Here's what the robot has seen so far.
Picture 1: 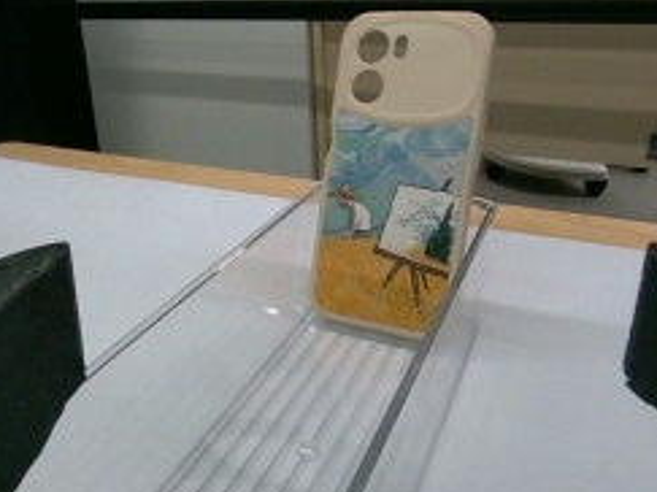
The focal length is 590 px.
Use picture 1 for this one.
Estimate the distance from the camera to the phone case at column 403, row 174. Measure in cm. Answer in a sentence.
The z-distance from the camera to the phone case at column 403, row 174 is 30.4 cm.
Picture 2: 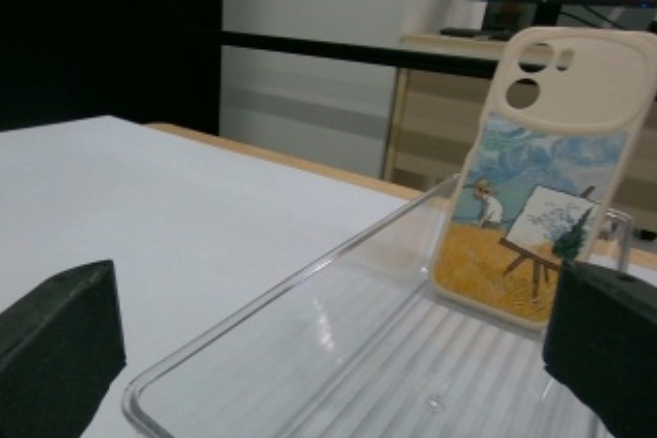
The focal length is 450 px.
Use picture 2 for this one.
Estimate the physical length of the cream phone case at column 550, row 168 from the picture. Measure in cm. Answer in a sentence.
The physical length of the cream phone case at column 550, row 168 comes to roughly 16.5 cm.
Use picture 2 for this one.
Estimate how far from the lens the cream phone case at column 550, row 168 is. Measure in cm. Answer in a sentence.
The range from the camera to the cream phone case at column 550, row 168 is 25.2 cm.
